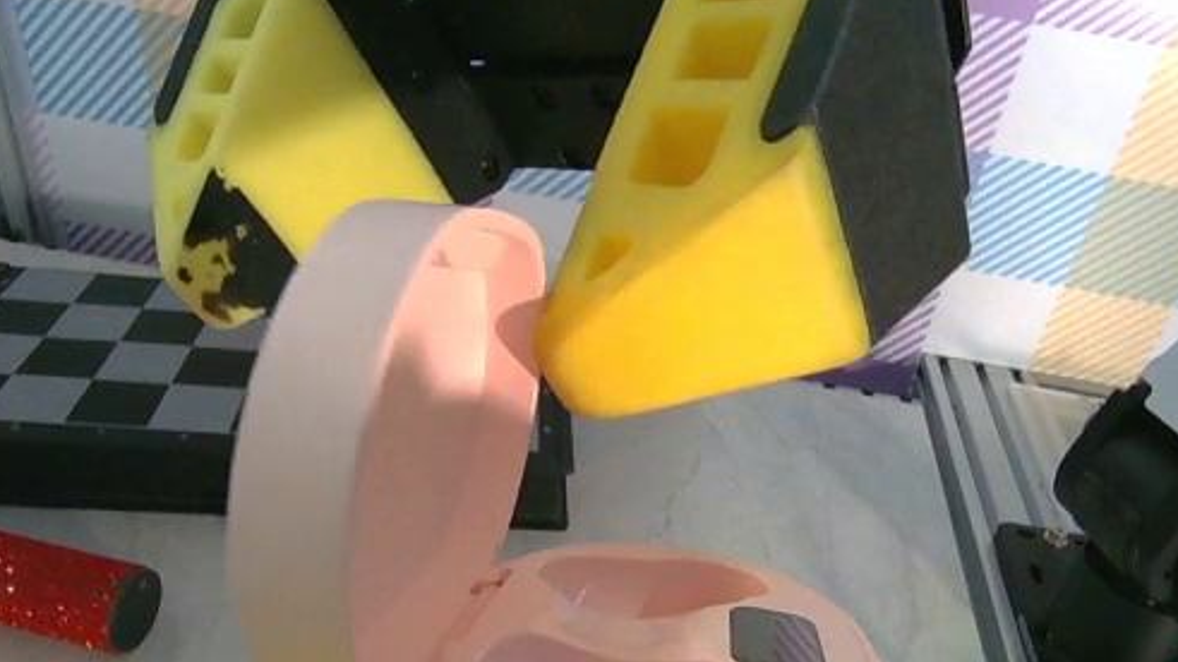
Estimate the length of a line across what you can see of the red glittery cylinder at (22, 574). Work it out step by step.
True span: about 3.6 cm
Edge pixels: (10, 623), (31, 540)
Span in pixels = sqrt((31 - 10)^2 + (623 - 540)^2) = 86 px
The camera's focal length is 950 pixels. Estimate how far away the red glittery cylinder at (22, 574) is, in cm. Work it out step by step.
Depth = focal length * true span / span in pixels = 950 * 3.6 / 86 = 39.8 cm
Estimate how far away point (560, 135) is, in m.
0.197
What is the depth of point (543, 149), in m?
0.203
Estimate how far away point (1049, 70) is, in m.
0.629
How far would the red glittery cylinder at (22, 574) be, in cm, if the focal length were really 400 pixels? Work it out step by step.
Depth = focal length * true span / span in pixels = 400 * 3.6 / 86 = 16.7 cm
